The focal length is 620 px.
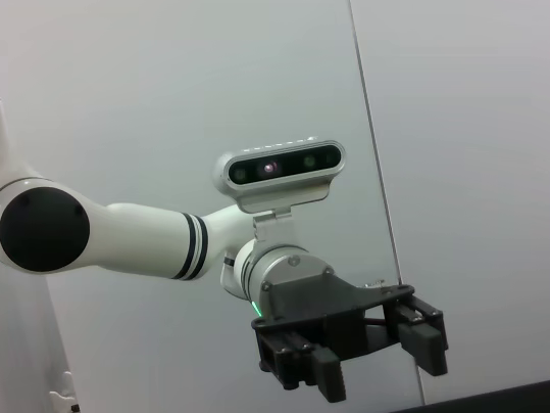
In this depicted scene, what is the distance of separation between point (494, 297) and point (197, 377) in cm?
35.3

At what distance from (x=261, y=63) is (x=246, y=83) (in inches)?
1.10

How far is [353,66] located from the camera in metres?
0.72

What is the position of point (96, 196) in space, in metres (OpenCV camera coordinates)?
(-0.199, -0.011, 0.693)

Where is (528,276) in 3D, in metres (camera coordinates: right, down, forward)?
(0.295, 0.082, 0.724)

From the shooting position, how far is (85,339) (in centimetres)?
67.6

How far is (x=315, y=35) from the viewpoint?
711mm

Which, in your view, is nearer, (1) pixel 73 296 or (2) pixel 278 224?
(2) pixel 278 224

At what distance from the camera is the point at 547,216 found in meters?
0.73

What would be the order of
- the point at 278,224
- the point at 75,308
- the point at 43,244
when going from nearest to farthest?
the point at 43,244, the point at 278,224, the point at 75,308

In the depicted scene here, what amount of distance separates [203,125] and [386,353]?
13.10 inches

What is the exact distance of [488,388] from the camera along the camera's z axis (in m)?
0.71

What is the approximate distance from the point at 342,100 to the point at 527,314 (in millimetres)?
328

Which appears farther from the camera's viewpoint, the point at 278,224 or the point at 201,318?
the point at 201,318

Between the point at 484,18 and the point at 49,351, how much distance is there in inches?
90.87

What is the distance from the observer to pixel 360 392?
701 millimetres

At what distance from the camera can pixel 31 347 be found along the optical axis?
2.40 meters

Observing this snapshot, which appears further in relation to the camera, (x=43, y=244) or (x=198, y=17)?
(x=198, y=17)

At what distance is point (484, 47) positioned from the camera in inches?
28.64

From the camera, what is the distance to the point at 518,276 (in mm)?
723

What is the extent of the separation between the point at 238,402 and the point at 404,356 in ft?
0.64

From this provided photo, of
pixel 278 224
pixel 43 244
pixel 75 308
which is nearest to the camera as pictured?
pixel 43 244

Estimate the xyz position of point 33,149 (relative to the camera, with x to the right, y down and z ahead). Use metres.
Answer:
(-0.265, -0.062, 0.685)
